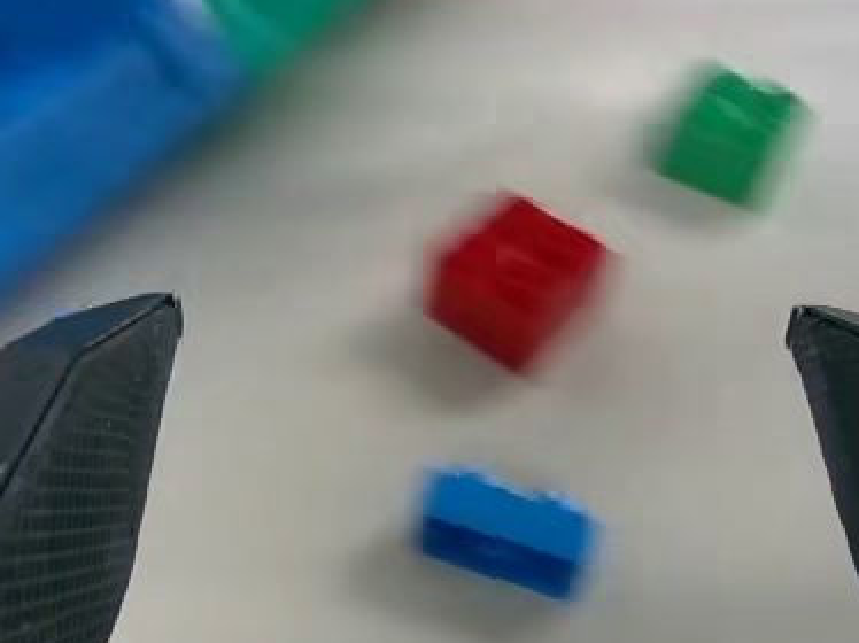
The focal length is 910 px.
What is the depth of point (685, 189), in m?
0.25
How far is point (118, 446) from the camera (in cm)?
8.2
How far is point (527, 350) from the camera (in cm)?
19.9
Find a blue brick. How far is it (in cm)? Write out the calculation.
Position in the image: (508, 529)
Endpoints: (421, 503), (589, 559)
Span in the image = √((589 - 421)² + (559 - 503)²) = 177 px
Real span ≈ 3.1 cm
Depth = focal length · real span / span in the image = 910 · 3.1 / 177 = 15.9 cm
